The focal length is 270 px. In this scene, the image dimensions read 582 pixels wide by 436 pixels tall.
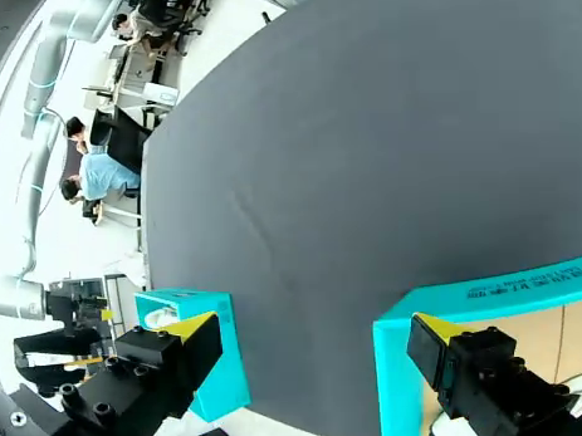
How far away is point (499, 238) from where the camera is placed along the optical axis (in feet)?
0.83

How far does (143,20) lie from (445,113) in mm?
3446

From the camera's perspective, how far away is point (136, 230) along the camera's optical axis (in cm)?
287.7

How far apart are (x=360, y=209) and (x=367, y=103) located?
169mm

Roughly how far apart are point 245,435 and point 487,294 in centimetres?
265.2

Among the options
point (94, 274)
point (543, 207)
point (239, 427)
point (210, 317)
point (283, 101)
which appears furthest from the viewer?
point (94, 274)

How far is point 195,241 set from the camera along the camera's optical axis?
27.56 inches

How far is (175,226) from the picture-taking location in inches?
31.28

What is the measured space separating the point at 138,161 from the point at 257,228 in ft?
5.80

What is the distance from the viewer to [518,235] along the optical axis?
236 mm

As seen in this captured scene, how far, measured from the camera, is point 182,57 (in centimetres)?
288.0

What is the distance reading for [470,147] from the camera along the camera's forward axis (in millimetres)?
278

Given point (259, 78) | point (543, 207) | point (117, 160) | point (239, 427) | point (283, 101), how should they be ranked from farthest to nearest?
point (239, 427)
point (117, 160)
point (259, 78)
point (283, 101)
point (543, 207)

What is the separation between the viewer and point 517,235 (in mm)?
237

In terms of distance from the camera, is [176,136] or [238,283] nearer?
[238,283]

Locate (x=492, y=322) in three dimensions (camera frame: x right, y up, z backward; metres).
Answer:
(0.252, -0.135, -0.246)

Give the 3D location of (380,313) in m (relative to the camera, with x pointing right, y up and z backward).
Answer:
(0.129, -0.142, -0.358)

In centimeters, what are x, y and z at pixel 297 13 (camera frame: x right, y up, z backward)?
(0.2, 48.4, -49.2)

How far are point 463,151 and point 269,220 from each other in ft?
1.18

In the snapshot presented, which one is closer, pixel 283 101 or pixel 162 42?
pixel 283 101

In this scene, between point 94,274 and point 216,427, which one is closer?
point 216,427

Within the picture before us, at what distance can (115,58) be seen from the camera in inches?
99.04

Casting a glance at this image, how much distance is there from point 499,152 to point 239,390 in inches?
27.49
